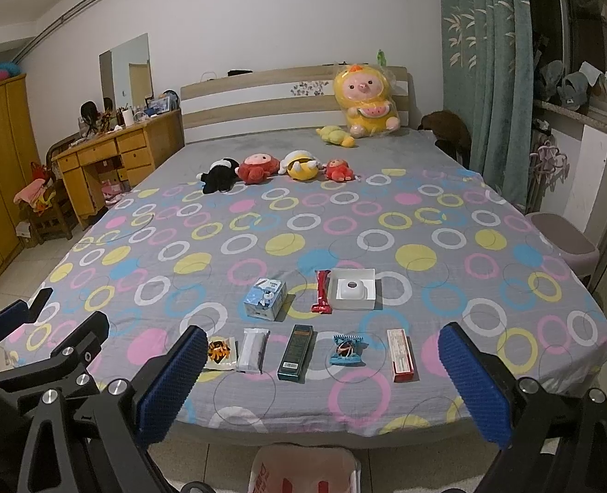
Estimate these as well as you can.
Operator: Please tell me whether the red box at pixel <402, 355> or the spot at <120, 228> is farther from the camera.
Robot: The spot at <120, 228>
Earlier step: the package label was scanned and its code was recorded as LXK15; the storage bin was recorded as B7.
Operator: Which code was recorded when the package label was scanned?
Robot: The recorded code was LXK15.
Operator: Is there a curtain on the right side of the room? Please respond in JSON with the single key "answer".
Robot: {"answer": "yes"}
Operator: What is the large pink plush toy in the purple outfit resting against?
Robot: The headboard, but its outfit is yellow.
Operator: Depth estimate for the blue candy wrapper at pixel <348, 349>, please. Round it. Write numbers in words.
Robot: Eighteen inches
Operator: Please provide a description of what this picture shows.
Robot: A robot's grippers are positioned before a bed with a circle-patterned cover, on which several small packages and plush toys are arranged, with a wooden desk and a curtain in the background.
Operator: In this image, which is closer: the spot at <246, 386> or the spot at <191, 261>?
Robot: The spot at <246, 386>
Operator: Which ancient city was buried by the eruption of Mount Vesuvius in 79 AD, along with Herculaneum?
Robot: The city of Pompeii was buried by that eruption.
